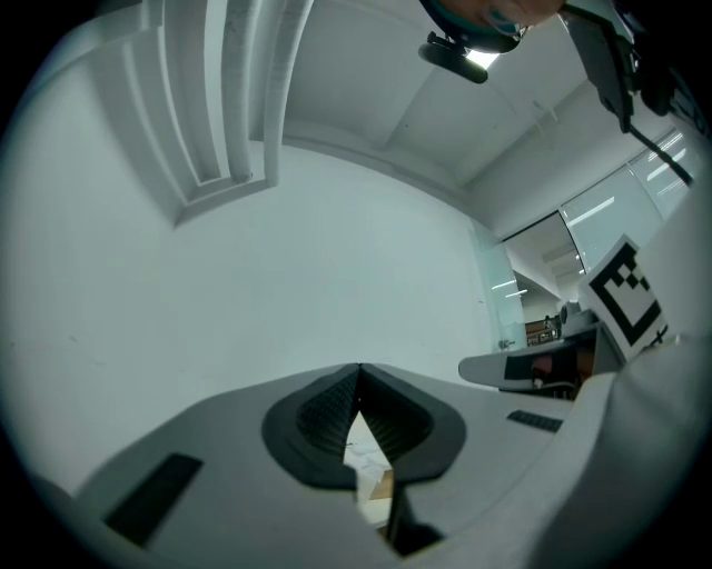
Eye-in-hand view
[INFO] the surface at (465, 355) camera depth: 107 cm
[INFO] the surface at (279, 369) camera depth: 66 cm
[INFO] the surface at (388, 129) camera depth: 153 cm
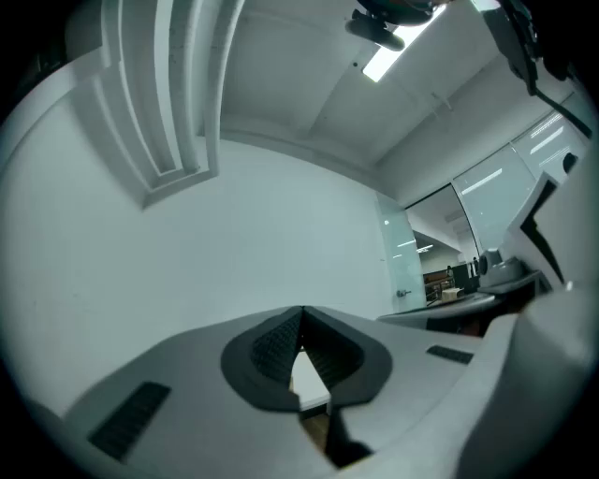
[INFO] the surface at (368, 238) camera depth: 153 cm
[INFO] the surface at (392, 290) camera depth: 140 cm
[INFO] the surface at (382, 226) camera depth: 172 cm
